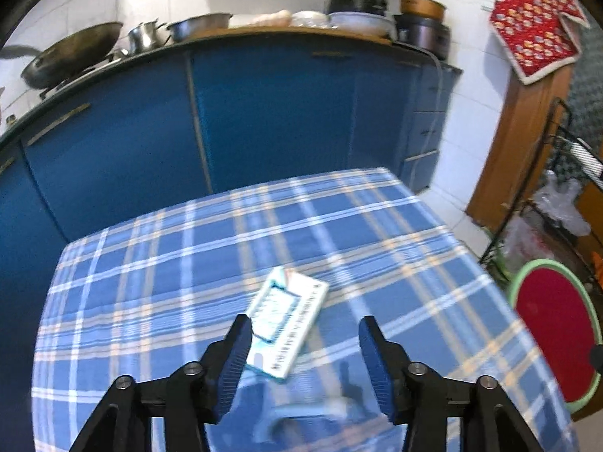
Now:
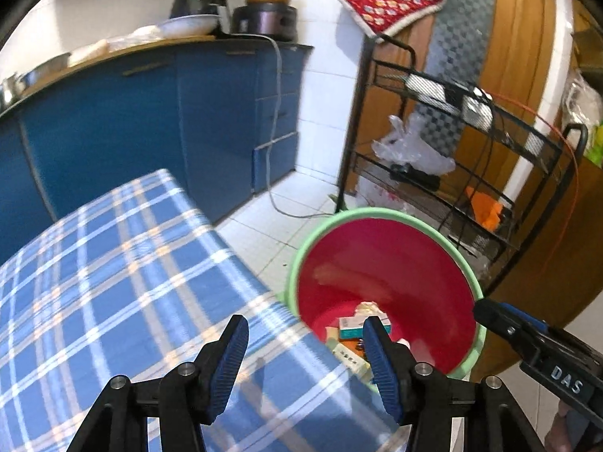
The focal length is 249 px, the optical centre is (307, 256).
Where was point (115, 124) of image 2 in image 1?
[296, 101]
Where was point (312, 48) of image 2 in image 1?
[462, 72]
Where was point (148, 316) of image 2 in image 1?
[438, 324]
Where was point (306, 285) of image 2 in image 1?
hidden
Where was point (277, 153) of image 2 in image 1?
[420, 168]
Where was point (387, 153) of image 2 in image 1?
[546, 206]
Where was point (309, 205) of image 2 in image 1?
hidden
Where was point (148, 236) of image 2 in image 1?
[409, 241]
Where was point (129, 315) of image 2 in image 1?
[419, 320]
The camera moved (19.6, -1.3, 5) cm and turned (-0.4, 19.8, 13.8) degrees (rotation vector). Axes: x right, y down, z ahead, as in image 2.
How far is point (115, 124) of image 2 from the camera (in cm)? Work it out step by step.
In image 1: (296, 101)
Lens distortion: too large to triangulate
Depth by eye ~ 42.5 cm
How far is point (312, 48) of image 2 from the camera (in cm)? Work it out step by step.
In image 1: (462, 72)
Lens distortion: too large to triangulate
Depth by eye ~ 92.5 cm
